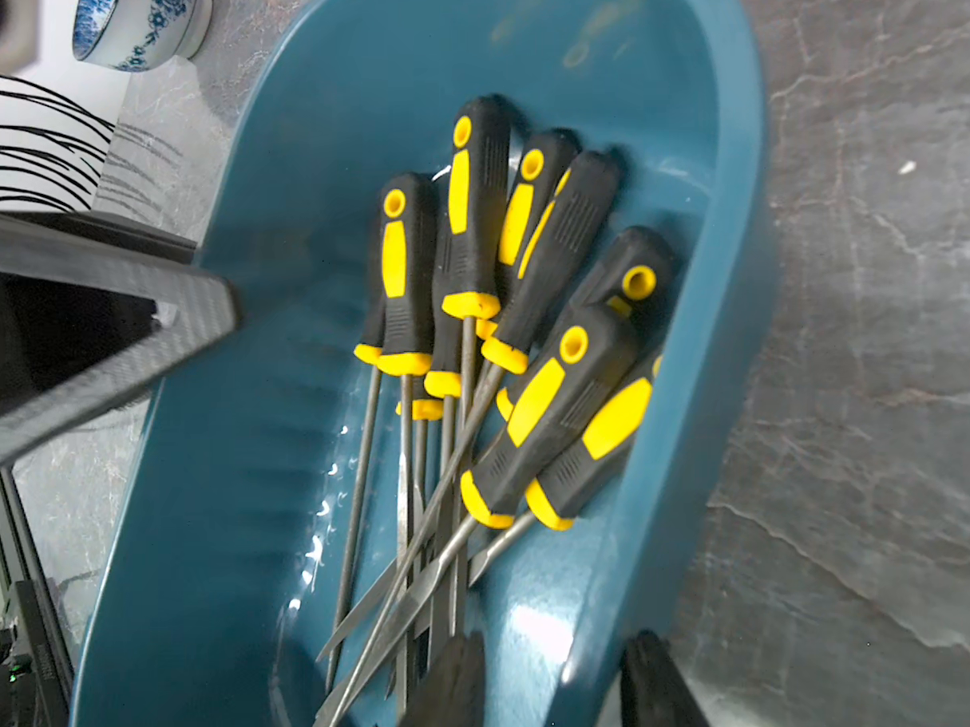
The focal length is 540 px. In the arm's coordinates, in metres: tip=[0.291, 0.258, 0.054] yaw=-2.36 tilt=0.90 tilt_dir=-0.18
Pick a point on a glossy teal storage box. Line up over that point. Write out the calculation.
Glossy teal storage box: pixel (575, 14)
Spot straight below the gripper: (663, 613)
Error right in the picture ≈ 0.009 m (measured parallel to the ground, though from here the point appears left of the landing spot)
Error up in the picture ≈ 0.118 m
Picture right, in the arm's axes = (cos(yaw), sin(yaw)) = (cos(-2.36), sin(-2.36)) = (-0.710, -0.704)
Picture up, in the arm's axes = (-sin(yaw), cos(yaw)) = (0.704, -0.710)
Move = error right × picture right + error up × picture up = 0.009 × (-0.710, -0.704) + 0.118 × (0.704, -0.710) = (0.077, -0.090) m
Goal = tip + move = (0.291, 0.258) + (0.077, -0.090) = (0.368, 0.168) m
Length of the move = √(0.077² + (-0.090)²) = 0.118 m
Already lined up (within 0.02 m)? 0.118 ≥ 0.02, so no
